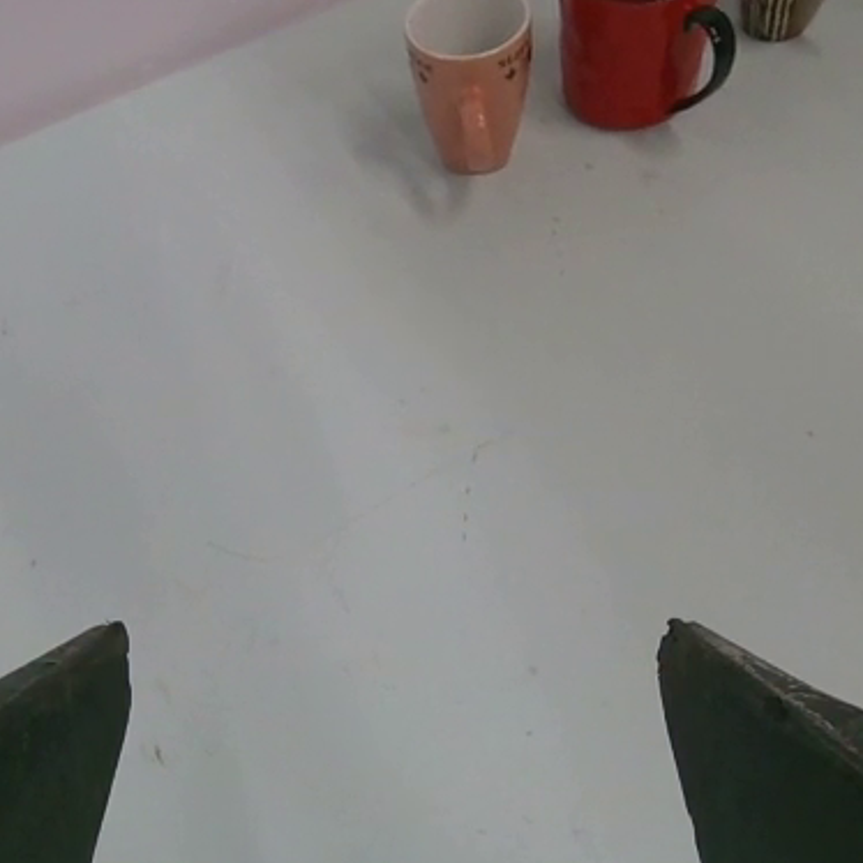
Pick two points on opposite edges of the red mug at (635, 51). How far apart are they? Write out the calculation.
Actual size ≈ 10.1 cm
Edge pixels: (561, 51), (734, 51)
Size in the image = 734 − 561 = 173 px
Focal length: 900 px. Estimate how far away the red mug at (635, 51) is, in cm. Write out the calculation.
Distance = focal length × actual size ÷ size in the image = 900 × 10.1 ÷ 173 = 52.5 cm
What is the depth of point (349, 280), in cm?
52.3
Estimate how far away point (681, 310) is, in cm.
48.3
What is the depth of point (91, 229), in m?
0.57
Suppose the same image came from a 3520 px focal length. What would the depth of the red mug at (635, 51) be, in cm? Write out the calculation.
Distance = focal length × actual size ÷ size in the image = 3520 × 10.1 ÷ 173 = 205.5 cm
